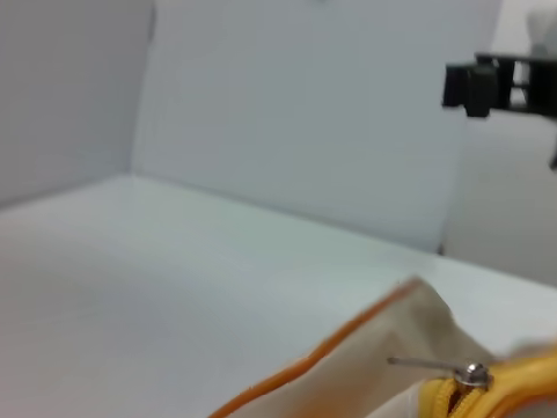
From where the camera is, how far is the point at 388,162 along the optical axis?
2.823 ft

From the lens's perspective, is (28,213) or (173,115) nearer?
(28,213)

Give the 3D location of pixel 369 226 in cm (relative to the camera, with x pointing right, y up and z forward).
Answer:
(11.3, -2.1, 88.0)

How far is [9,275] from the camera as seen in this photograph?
552 millimetres

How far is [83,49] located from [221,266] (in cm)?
30.5

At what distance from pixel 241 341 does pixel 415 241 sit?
0.40 meters

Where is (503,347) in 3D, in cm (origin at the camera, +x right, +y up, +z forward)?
(18.9, -11.7, 61.4)

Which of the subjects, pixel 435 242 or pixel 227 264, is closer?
pixel 227 264

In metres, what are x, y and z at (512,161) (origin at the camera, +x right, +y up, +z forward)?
(0.519, 0.106, 1.608)

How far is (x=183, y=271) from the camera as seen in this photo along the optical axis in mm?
632

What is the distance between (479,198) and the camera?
1637 millimetres

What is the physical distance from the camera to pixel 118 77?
2.829 ft

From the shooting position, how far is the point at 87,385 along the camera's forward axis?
1.393ft

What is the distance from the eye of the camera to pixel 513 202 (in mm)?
1611

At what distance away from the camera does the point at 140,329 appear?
0.51m

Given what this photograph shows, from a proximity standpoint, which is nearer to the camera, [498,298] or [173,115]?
[498,298]

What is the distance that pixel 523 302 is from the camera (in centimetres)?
74.3

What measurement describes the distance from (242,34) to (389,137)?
0.22 meters

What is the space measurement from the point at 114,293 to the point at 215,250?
16.4 centimetres

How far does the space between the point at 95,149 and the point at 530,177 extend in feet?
3.52

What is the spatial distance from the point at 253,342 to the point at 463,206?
120.5 centimetres
